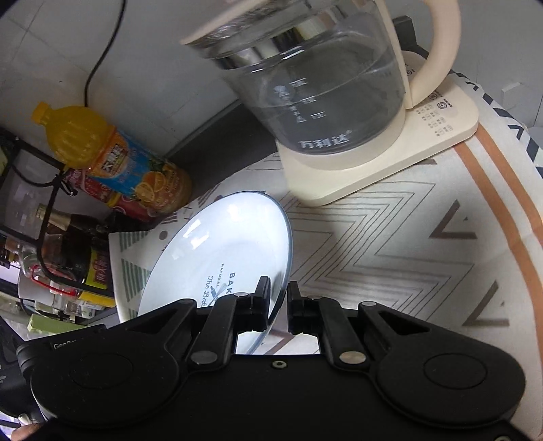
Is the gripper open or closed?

The gripper is closed on the rim of a white dish.

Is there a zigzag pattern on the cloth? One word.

Yes

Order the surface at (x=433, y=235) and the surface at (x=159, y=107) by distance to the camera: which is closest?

The surface at (x=433, y=235)

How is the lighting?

The scene is lit well enough to see clearly, with darker areas toward the back left.

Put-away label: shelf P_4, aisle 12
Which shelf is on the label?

Shelf P_4

